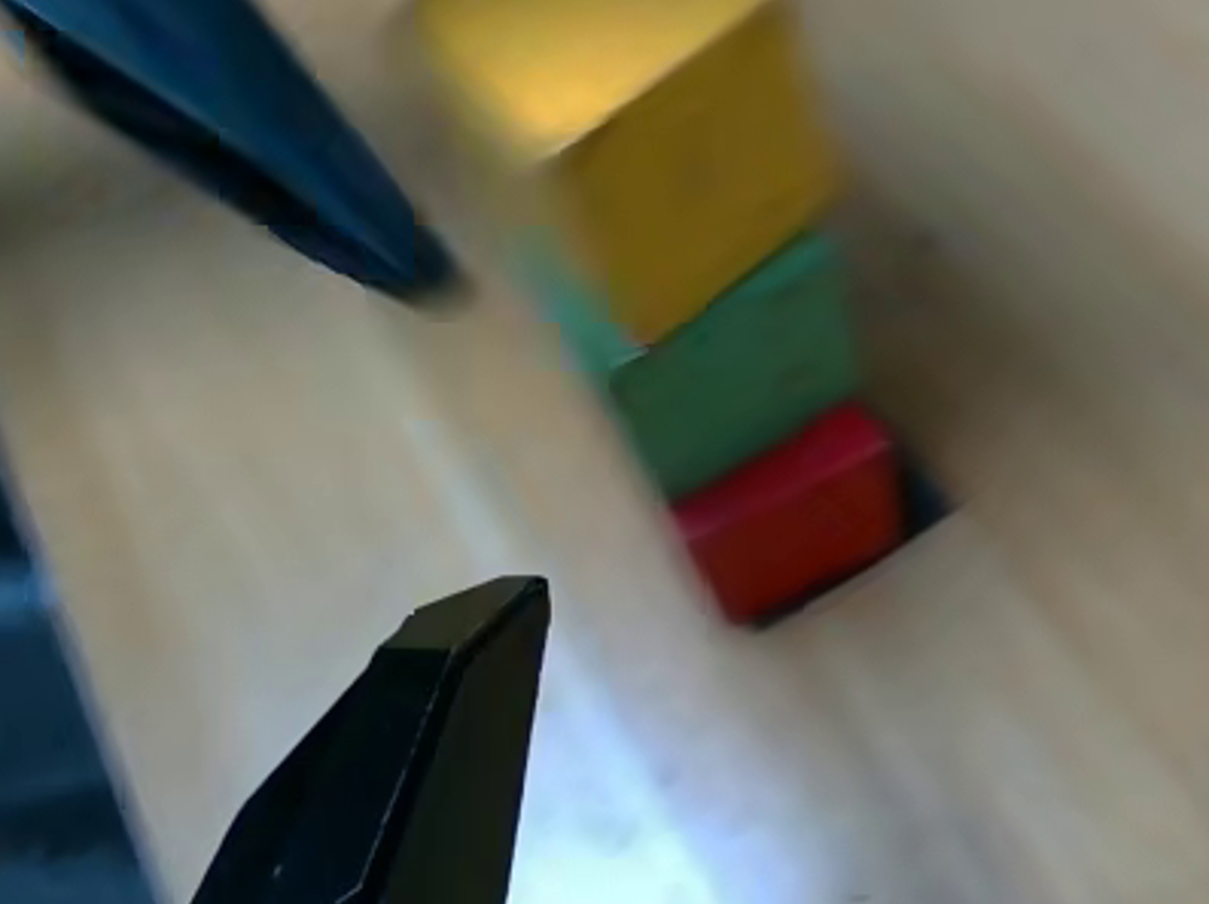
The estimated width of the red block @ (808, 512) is 4.0 centimeters.
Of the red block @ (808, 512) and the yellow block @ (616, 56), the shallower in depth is the yellow block.
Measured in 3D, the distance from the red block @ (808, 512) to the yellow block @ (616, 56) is 9.3 centimeters.
